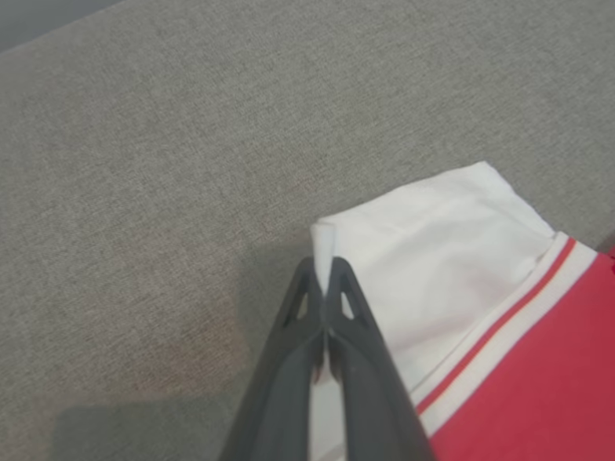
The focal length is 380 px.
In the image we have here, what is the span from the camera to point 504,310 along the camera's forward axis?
0.491 feet

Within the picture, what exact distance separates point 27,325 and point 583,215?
0.232m

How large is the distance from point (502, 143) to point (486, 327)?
89 millimetres

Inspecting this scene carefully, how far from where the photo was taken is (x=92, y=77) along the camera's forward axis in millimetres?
163

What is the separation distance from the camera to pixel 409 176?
16.5 cm

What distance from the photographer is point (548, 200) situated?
174 mm

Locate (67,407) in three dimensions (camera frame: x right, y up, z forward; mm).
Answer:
(-77, -57, 125)

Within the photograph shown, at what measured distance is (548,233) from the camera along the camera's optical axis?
163 millimetres

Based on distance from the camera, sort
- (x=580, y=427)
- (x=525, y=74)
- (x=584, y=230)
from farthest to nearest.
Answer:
(x=525, y=74), (x=584, y=230), (x=580, y=427)

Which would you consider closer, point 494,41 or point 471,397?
point 471,397

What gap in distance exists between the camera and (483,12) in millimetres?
202

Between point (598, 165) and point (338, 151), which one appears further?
point (598, 165)

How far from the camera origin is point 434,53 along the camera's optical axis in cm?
18.8

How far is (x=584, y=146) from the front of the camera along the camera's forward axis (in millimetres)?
186

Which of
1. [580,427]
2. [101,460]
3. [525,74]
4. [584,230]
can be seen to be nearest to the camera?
[101,460]

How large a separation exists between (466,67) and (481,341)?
0.436 feet

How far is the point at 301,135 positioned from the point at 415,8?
0.099 metres

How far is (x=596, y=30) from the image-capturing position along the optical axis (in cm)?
21.3

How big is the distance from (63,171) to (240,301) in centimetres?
8.2

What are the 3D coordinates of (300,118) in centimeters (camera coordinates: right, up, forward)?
(-0.3, 4.8, 16.7)

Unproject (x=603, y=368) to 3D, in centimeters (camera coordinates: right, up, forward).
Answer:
(12.4, -5.8, 15.0)

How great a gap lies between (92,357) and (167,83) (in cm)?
11.0

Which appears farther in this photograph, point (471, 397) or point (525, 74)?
point (525, 74)
